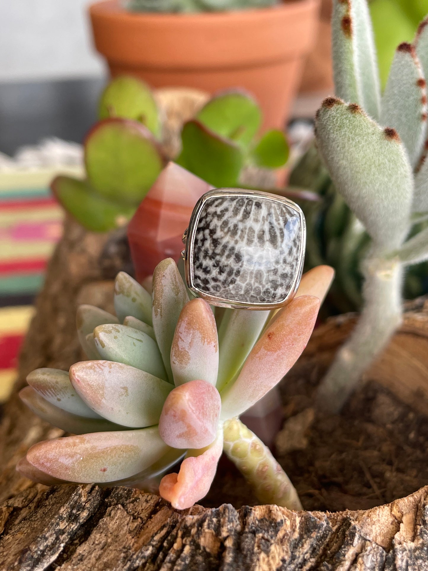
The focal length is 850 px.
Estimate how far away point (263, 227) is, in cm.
14.5
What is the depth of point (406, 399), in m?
0.197
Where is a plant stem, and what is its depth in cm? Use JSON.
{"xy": [365, 330], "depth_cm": 19.4}
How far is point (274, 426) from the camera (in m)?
0.197
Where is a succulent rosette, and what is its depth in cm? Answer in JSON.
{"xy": [168, 391], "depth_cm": 15.2}
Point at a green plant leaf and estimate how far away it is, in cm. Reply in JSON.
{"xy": [367, 170], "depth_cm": 16.0}
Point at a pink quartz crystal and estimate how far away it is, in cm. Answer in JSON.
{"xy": [163, 218], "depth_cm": 17.8}
